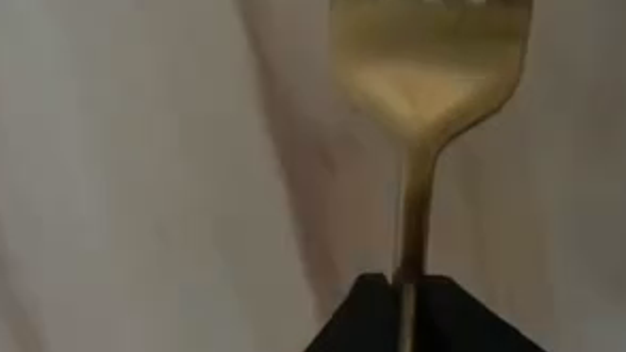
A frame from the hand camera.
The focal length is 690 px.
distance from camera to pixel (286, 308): 14 cm
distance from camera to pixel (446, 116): 10 cm
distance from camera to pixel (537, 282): 12 cm
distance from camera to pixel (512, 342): 8 cm
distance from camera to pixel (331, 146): 13 cm
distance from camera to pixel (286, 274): 14 cm
